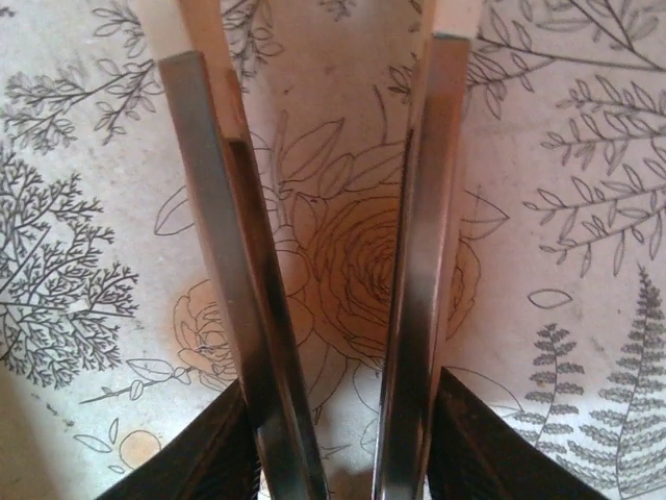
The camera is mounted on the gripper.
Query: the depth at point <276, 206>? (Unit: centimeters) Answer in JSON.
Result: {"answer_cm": 9.1}
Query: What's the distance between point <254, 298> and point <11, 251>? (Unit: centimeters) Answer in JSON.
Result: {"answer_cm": 6.8}
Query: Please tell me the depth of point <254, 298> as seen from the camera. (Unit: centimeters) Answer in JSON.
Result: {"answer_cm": 7.5}
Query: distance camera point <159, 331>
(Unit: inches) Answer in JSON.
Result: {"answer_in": 3.9}
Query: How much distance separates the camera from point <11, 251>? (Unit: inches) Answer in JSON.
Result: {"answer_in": 3.8}
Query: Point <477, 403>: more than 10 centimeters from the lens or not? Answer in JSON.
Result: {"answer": false}
